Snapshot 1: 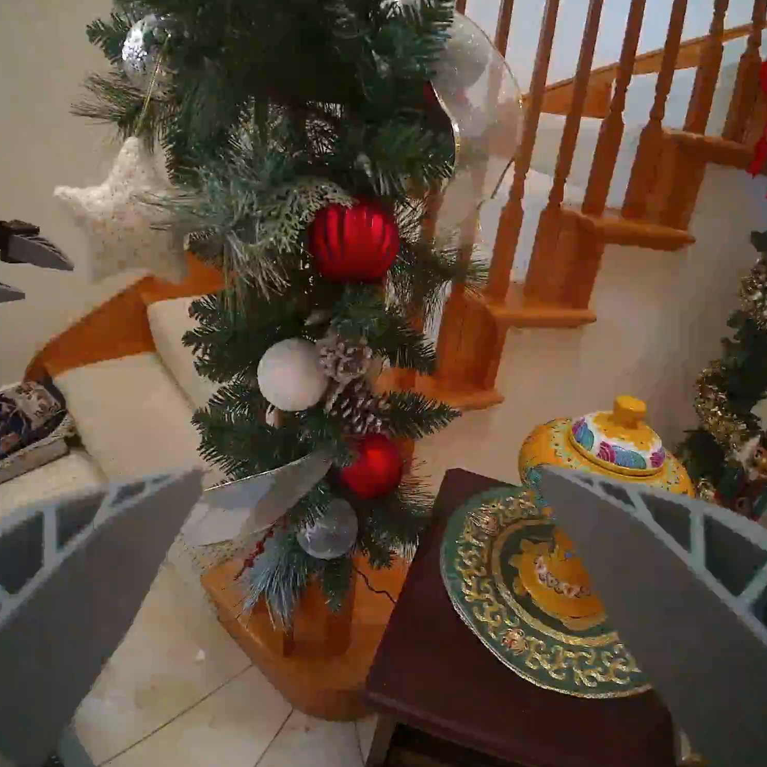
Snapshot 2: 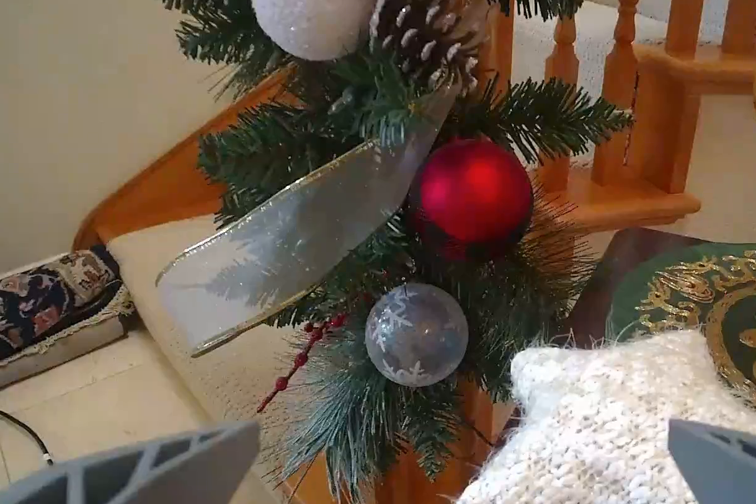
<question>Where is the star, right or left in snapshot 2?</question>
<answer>right</answer>
